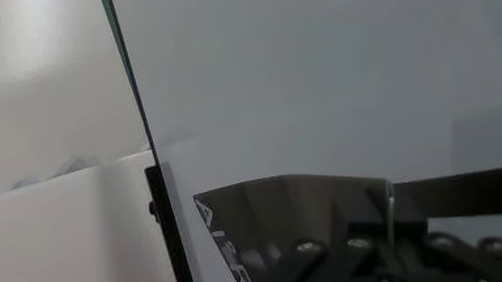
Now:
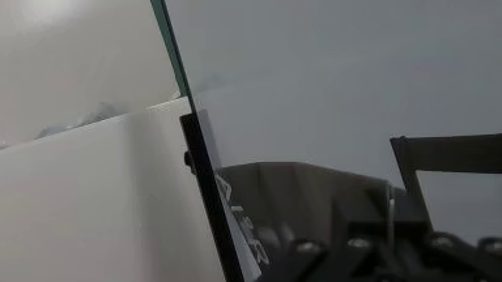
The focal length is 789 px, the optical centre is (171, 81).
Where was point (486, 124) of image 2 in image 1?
[374, 174]
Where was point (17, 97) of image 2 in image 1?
out of view
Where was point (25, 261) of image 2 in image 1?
out of view
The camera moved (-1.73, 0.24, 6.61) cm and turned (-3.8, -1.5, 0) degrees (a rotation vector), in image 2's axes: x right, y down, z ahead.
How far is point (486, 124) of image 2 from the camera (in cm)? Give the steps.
Match in image 1: (374, 174)
Lens distortion: small
Without the rotation = (374, 174) rotated by (3.8, 1.5, 0) degrees = (395, 122)
Disparity in x = 395 - 486 = -91 px
Pixels from centre = 395 - 171 = 224 px
Depth = (focal length × move right - pixels from centre × move ahead) / disparity = (789 × (-1.73) - 224 × 6.61) / (-91) = (-1364.97 - 1480.64) / (-91) = -2845.61 / (-91) = 31.3 cm
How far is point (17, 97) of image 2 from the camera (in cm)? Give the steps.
Match in image 1: out of view, so can't triangulate
Depth by eye ≈ 128.0 cm
